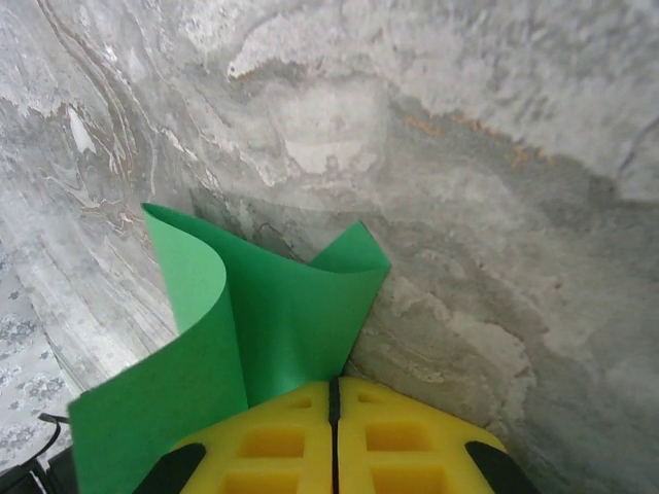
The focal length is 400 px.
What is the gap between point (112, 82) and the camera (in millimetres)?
119

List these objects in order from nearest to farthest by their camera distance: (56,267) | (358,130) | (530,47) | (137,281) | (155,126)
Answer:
(530,47), (358,130), (155,126), (137,281), (56,267)

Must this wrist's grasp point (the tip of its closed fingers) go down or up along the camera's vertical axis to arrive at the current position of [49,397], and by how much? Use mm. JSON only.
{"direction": "down", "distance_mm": 228}

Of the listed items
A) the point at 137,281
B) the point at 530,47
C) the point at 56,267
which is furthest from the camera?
the point at 56,267

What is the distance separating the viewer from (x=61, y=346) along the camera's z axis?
0.541 meters

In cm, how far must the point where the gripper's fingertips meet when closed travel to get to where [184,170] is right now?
7.1

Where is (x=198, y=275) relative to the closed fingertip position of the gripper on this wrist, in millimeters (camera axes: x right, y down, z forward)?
(-35, -28, 9)

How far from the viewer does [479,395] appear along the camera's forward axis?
0.067 m

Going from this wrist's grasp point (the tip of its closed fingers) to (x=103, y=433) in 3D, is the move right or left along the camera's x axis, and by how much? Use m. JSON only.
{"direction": "left", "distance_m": 0.036}

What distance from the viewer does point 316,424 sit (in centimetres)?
6.9

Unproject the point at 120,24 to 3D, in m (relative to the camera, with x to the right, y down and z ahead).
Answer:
(-0.054, -0.057, 0.102)

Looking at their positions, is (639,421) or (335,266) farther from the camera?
(335,266)

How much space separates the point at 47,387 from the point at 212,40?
2.704 feet

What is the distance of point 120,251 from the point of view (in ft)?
0.584

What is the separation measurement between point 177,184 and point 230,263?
35 millimetres

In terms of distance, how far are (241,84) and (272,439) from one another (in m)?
0.067

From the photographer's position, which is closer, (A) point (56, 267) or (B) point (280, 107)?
(B) point (280, 107)

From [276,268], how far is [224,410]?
3.0cm

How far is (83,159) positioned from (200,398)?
13.7 cm

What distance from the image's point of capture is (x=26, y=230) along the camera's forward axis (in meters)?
0.359

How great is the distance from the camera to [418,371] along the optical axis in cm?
7.5

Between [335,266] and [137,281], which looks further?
[137,281]

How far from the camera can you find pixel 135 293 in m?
0.188

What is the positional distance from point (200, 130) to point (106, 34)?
0.046m

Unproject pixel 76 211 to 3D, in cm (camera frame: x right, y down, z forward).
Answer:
(-13.1, -1.9, 20.6)

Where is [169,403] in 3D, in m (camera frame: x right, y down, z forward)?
(-0.028, 0.027, 0.068)

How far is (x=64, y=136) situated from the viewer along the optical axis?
0.172 meters
